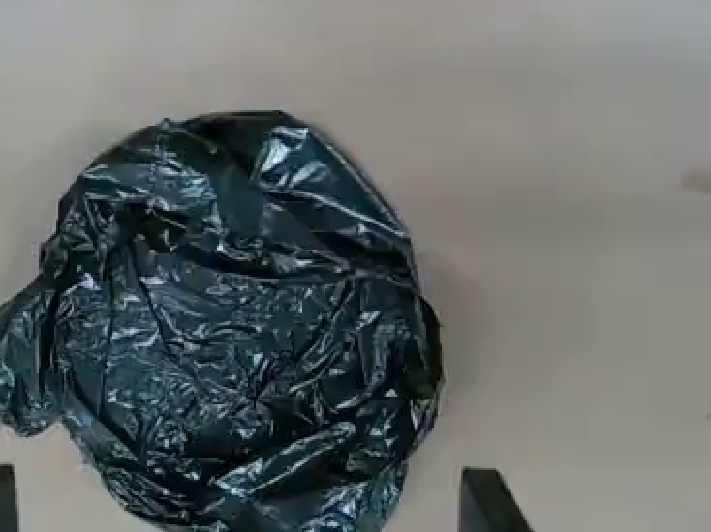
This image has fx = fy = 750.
Q1. how far away is the spot at pixel (454,407) from the camera in this shot
1: 26.2 inches 2: 52.4 inches
A1. 1

Q2. i need the depth for the spot at pixel (543,149)
1: 23.4 inches 2: 59.1 inches 3: 94.0 inches 4: 37.2 inches
A2. 1

Q3. How far does the camera sit from the spot at pixel (700,68)?
1: 69.7 inches 2: 23.0 inches 3: 40.0 inches
A3. 2

Q4. Depth-wise, which is further back, the spot at pixel (217,496) or the spot at pixel (372,29)?
1: the spot at pixel (372,29) 2: the spot at pixel (217,496)
A4. 2

